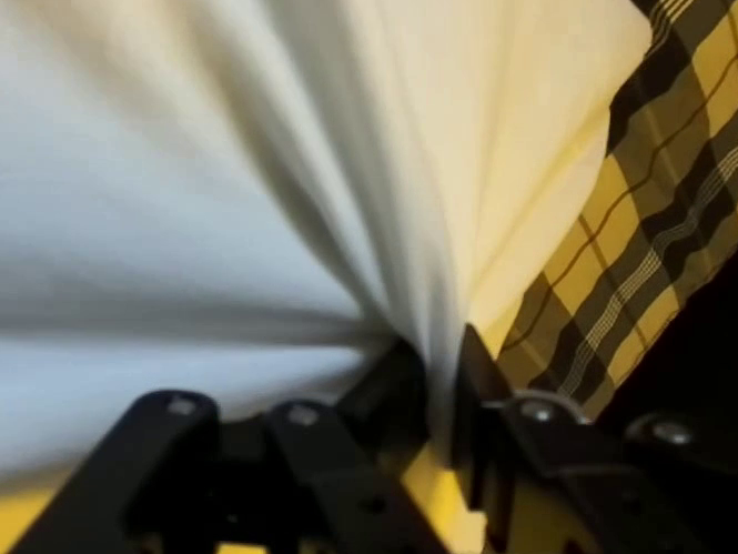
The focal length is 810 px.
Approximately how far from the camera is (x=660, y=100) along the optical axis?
1.042 meters

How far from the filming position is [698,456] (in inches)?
4.71

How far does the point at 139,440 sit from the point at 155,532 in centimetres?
2.0

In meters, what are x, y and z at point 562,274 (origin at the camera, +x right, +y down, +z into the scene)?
(0.238, -0.002, 1.055)

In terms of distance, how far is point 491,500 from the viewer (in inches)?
5.33

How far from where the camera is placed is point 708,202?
1221mm

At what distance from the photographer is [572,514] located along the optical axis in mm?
101

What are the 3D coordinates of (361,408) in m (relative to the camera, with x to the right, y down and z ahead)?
(-0.001, 0.021, 0.129)

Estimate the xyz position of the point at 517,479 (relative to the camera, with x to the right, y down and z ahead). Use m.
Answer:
(0.021, 0.029, 0.121)

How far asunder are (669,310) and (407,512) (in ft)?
4.155

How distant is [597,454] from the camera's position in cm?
11.7

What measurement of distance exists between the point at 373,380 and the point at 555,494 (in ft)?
0.141

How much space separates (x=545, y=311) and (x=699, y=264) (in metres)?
0.349

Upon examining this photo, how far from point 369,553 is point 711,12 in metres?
1.080

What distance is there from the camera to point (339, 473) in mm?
107

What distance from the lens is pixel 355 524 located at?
0.095 meters

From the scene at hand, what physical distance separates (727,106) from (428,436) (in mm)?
1141

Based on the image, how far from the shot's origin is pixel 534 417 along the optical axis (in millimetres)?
128
